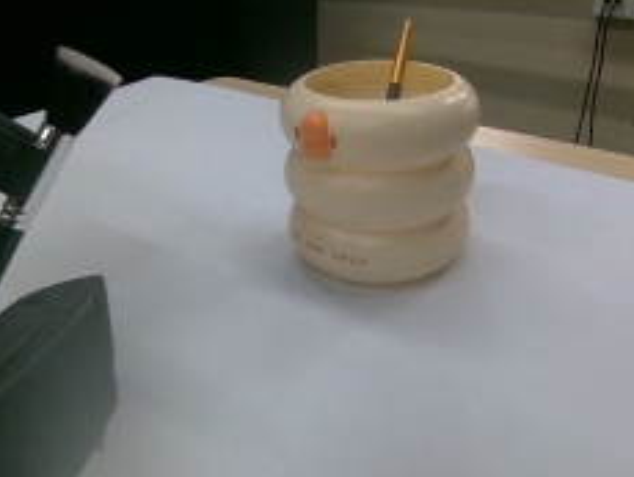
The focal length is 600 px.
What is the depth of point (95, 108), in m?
0.24
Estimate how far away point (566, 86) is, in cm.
148.8
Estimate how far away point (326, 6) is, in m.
1.79
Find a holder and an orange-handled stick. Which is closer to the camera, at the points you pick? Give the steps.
Holder: at (381, 183), depth: about 28.7 cm
Orange-handled stick: at (398, 59), depth: about 33.4 cm
Compare the depths: 28.7 < 33.4
Answer: holder
